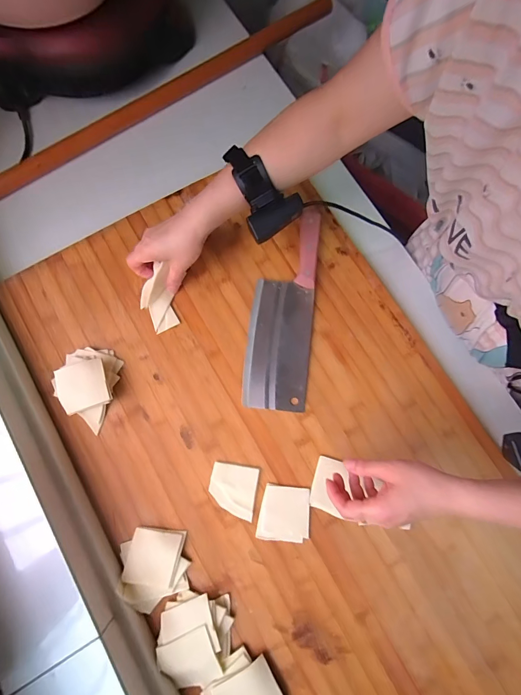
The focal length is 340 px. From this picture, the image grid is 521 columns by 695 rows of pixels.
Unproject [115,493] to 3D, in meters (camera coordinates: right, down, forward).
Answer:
(-0.187, 0.188, 0.436)

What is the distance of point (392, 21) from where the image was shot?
24.8 cm

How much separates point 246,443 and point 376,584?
9.08 inches

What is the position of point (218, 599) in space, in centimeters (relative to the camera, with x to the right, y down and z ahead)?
(-5.1, 30.1, 40.5)

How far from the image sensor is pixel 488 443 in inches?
18.11

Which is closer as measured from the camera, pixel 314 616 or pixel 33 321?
pixel 314 616

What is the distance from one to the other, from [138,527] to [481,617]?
435 millimetres

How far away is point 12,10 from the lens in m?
0.43

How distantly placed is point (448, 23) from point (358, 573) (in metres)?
0.53

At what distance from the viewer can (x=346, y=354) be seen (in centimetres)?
47.9

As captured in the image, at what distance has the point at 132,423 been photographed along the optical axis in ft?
1.47

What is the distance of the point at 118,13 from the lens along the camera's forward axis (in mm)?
496

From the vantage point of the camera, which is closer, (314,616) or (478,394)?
(314,616)

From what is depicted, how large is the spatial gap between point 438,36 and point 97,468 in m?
0.55

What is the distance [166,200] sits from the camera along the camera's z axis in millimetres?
516

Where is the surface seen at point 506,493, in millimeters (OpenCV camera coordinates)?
(227, 135, 312)

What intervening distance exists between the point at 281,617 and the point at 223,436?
223 mm

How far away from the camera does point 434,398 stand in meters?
0.48

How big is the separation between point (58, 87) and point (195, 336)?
0.47 meters

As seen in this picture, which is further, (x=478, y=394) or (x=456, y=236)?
(x=478, y=394)

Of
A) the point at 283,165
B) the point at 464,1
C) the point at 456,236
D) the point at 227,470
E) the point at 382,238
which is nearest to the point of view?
the point at 464,1

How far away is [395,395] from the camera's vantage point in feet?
1.54

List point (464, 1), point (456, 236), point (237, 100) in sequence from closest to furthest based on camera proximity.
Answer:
1. point (464, 1)
2. point (456, 236)
3. point (237, 100)
